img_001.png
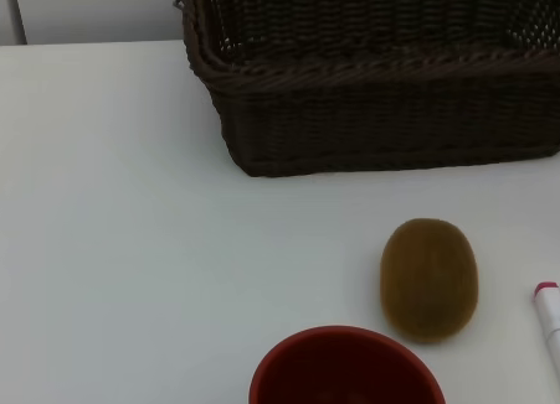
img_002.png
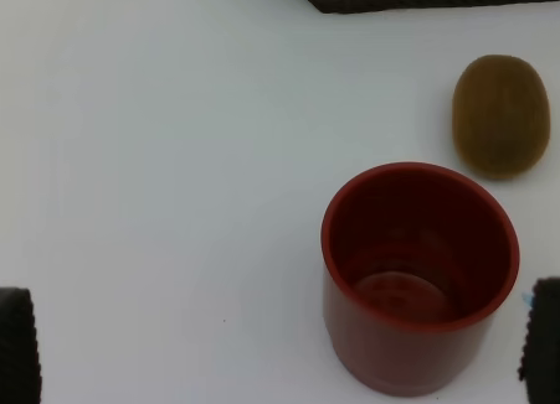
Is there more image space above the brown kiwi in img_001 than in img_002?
Yes
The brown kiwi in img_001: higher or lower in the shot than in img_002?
Lower
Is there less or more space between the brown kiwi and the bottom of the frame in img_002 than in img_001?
More
